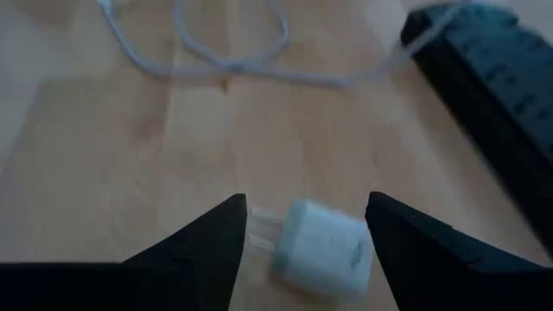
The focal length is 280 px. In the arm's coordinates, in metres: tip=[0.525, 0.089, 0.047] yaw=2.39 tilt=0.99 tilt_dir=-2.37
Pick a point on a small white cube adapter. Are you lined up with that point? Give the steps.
Small white cube adapter: pixel (321, 246)
Going straight down, the gripper lands at: (297, 230)
Gap right in the image ≈ 0.010 m
Gap up in the image ≈ -0.009 m
Image right, in the arm's axes = (cos(yaw), sin(yaw)) = (cos(2.39), sin(2.39)) = (-0.731, 0.683)
Image up, in the arm's axes = (-sin(yaw), cos(yaw)) = (-0.683, -0.731)
Move = gap right * image right + gap up * image up = 0.010 * (-0.731, 0.683) + (-0.009) * (-0.683, -0.731) = (-0.001, 0.013) m
Goal = tip + move = (0.525, 0.089) + (-0.001, 0.013) = (0.524, 0.102) m
Distance to move = sqrt((-0.001)^2 + 0.013^2) = 0.013 m
Lined up (within 0.02 m)? 0.013 < 0.02, so yes
